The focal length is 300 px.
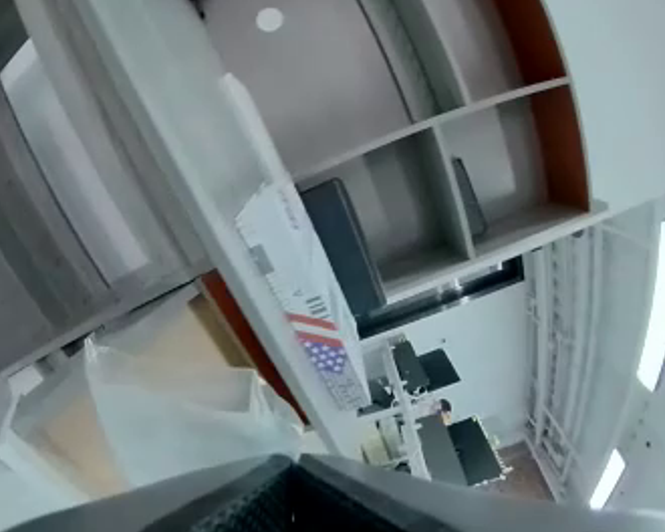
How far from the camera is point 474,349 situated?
4016 millimetres

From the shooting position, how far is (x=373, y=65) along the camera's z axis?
540 millimetres

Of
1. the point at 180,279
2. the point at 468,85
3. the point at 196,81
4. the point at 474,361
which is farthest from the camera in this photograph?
the point at 474,361

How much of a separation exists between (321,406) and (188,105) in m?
0.289

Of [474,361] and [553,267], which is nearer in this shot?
[553,267]

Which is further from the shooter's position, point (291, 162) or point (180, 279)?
point (291, 162)

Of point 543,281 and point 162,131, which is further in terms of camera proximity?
point 543,281

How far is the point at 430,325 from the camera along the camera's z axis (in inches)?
153.09

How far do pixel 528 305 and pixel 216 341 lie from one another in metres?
4.480

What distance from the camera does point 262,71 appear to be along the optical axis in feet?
1.757

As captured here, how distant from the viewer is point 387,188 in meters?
0.624

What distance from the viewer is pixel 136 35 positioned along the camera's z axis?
0.567ft

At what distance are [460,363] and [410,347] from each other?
3.588 ft

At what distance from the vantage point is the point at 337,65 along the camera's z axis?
53.8 centimetres

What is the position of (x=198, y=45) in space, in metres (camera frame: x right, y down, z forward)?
(-0.179, -0.323, 0.365)

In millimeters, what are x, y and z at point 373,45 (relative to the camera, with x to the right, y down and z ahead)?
(87, -420, 526)

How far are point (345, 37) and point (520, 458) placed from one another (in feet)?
19.859

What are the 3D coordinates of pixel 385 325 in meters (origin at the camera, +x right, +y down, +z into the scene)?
(0.714, 0.775, 3.969)

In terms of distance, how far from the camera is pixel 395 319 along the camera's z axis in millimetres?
3950

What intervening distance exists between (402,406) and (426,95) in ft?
9.330

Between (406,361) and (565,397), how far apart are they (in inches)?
95.10

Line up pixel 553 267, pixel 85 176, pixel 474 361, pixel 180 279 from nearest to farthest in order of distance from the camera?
pixel 180 279 → pixel 85 176 → pixel 553 267 → pixel 474 361

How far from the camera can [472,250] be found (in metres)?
0.543
